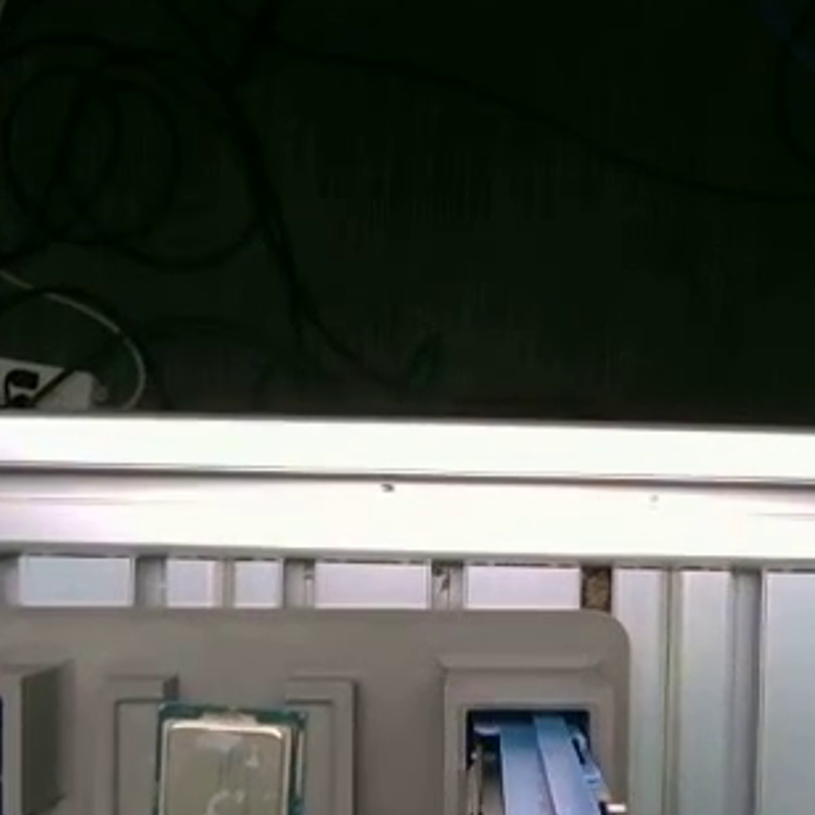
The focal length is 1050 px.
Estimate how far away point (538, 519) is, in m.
0.28
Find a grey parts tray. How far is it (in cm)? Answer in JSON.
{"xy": [366, 649], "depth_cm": 27.3}
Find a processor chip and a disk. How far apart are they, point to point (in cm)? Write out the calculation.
Processor chip: pixel (226, 779), depth: about 26.0 cm
Disk: pixel (549, 808), depth: about 18.1 cm
Gap across the image: about 7.8 cm
Depth gap = 26.0 - 18.1 = 7.9 cm
Total distance = sqrt(gap across the image^2 + depth gap^2) = sqrt(7.8^2 + 7.9^2) = 11.1 cm
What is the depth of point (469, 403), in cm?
109.9
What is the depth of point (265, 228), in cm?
109.6
